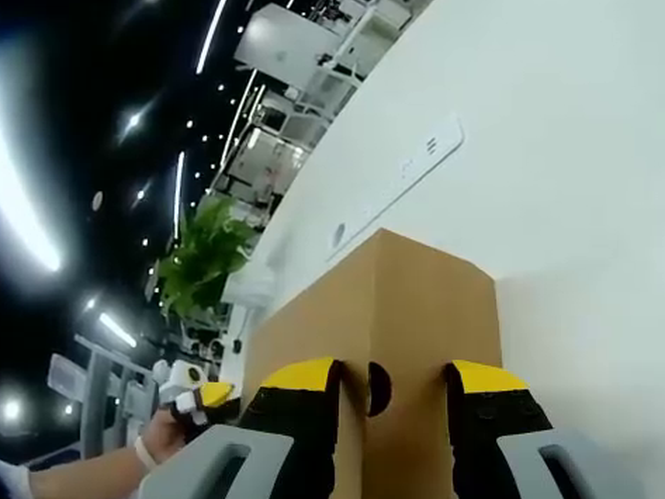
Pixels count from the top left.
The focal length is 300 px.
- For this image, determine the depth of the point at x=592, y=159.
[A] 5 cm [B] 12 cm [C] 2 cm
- [B]
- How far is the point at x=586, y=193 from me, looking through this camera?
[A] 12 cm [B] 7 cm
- [A]
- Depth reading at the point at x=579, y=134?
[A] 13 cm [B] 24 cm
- [A]
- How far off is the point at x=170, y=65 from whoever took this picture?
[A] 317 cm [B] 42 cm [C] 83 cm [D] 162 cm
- [A]
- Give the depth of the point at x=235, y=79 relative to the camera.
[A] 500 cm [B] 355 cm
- [A]
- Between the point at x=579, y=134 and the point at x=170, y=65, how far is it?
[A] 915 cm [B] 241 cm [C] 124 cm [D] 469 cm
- [D]
